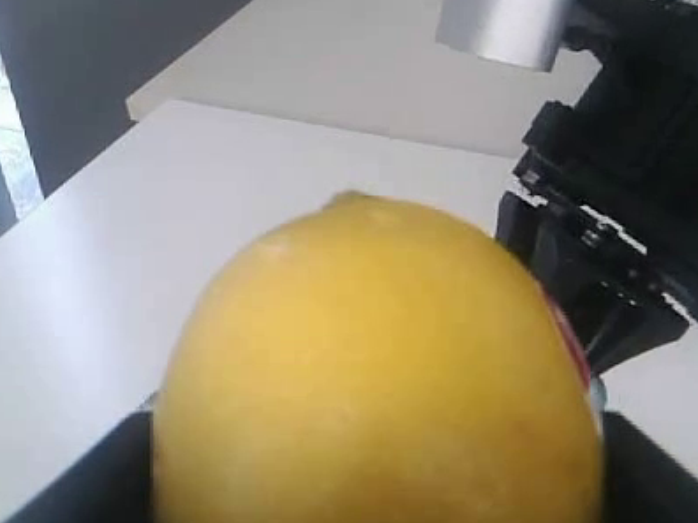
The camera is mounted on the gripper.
Estimate depth: pixel x=226, y=145. Give it in m.
0.764 meters

Estimate depth: pixel x=41, y=136. Give it in m.
1.133 meters

Estimate depth: pixel x=80, y=124. Give it in m.
1.187 meters

Estimate depth: pixel x=41, y=252. Give it in m.
0.646 meters

Estimate depth: pixel x=600, y=500. Give it in m.
0.101 meters

